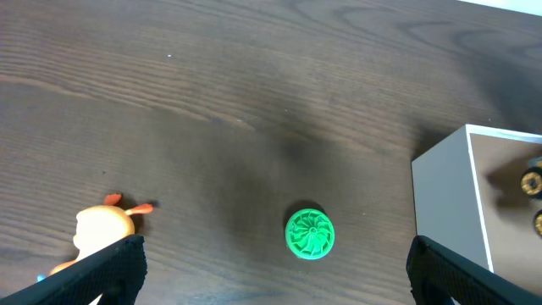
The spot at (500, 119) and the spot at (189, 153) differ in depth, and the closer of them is the spot at (189, 153).
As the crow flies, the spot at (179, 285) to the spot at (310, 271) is 13.7 cm.
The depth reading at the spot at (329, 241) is 28.4 cm.
